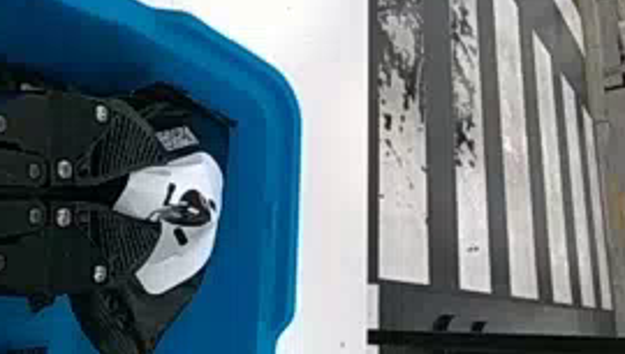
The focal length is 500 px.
**Looking at this photo, what's the depth of the spot at pixel (267, 320)? Report lengths in cm.**
22cm

**Find the distance between the spot at pixel (427, 77) and the camera. Report lengths in cm.**
239cm

**Estimate the distance between the camera and the spot at pixel (619, 285). Report lengths in cm.**
537cm

**Next, the distance between the spot at pixel (267, 320) and the spot at pixel (596, 146). Report lengths in cm.**
624cm

**How far is the spot at pixel (570, 223) away from the spot at pixel (619, 285)? Report lengths in cm.**
181cm

